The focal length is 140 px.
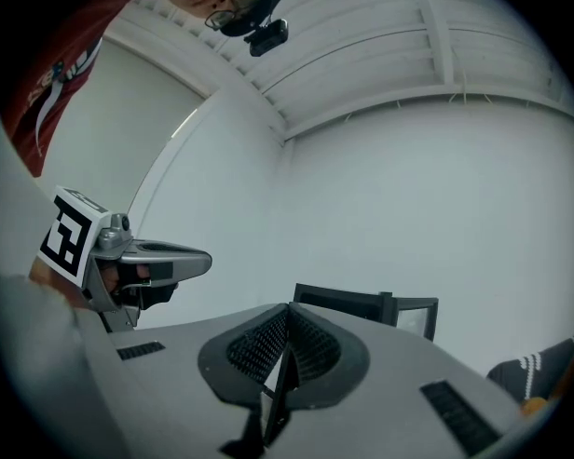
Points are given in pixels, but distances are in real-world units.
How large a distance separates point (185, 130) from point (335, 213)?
1.38 meters

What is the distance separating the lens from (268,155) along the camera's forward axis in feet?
4.96

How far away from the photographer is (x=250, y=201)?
1298 mm

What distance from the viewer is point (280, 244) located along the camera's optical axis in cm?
131.3

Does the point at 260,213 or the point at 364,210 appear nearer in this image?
the point at 364,210

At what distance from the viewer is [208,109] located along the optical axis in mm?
953

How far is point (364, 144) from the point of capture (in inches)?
42.58

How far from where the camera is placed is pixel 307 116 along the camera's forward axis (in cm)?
148.2

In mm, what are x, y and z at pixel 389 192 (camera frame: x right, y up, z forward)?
(722, 262, 846)

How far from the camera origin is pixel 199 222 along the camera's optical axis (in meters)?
0.95

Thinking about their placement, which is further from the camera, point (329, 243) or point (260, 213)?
point (260, 213)

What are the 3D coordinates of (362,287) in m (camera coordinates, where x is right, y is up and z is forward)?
(0.467, -0.359, 0.781)

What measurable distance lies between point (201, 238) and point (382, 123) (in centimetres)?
190.0

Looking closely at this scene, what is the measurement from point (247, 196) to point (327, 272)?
0.95 m

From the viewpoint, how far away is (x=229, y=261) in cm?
110.5

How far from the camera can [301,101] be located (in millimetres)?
1302

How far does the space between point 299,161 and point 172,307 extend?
5.926ft

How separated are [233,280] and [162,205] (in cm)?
79.4

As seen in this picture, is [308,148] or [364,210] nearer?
[364,210]

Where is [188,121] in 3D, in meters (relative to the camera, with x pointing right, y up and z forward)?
(-0.813, 0.900, 0.853)

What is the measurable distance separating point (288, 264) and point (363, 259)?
23.82 inches
